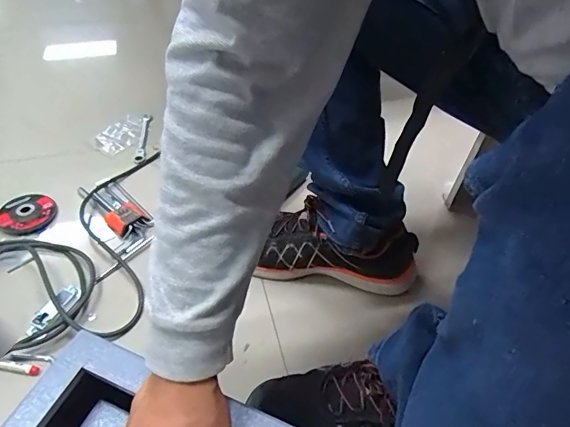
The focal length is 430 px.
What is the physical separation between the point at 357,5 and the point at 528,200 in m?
0.19

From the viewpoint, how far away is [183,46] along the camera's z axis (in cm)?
28.3

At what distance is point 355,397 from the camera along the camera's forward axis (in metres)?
0.46

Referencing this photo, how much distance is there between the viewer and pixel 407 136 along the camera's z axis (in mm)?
451

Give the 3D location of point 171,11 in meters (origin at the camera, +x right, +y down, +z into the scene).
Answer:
(-0.452, -0.806, 1.713)

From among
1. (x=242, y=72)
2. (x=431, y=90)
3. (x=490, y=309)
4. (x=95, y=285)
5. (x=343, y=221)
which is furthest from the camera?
(x=95, y=285)

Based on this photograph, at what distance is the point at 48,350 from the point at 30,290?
0.13m

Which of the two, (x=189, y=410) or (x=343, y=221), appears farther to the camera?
(x=343, y=221)

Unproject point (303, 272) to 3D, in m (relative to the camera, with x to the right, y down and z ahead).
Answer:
(0.027, 0.086, 0.631)

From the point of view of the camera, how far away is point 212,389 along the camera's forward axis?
321 millimetres

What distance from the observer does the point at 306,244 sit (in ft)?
1.93

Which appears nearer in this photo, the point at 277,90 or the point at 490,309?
the point at 490,309

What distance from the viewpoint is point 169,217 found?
30.8cm

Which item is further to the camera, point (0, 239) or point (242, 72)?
point (0, 239)

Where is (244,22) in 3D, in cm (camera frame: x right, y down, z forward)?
(-2.4, -11.4, 25.7)

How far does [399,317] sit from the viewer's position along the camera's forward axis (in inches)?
25.22

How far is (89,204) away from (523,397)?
689 millimetres

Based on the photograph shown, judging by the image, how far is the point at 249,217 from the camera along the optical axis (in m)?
0.32

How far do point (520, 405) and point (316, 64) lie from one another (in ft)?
0.77

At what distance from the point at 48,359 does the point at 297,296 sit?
344mm

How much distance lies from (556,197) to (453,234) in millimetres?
535

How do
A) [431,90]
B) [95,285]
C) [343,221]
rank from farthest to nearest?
[95,285], [343,221], [431,90]

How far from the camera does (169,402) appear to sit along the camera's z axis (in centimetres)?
30.9
